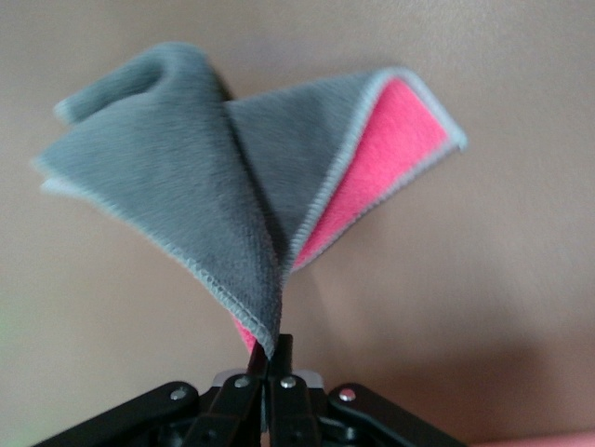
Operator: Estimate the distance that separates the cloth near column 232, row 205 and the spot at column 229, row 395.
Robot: 3.1 inches
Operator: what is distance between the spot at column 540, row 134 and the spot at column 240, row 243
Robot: 5.3 inches
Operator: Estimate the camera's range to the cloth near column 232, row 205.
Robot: 6.3 inches
